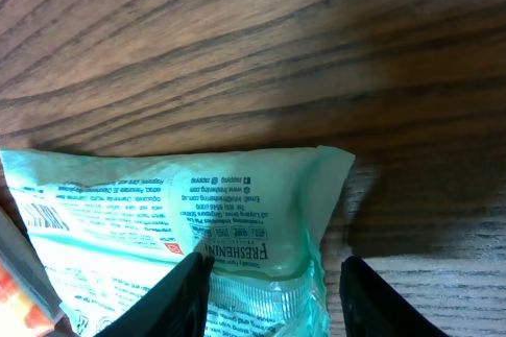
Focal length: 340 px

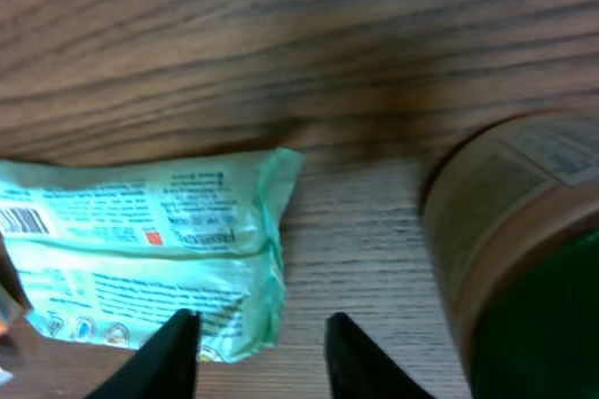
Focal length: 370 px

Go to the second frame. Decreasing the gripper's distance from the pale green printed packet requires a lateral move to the left.
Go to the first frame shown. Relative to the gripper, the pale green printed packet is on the left.
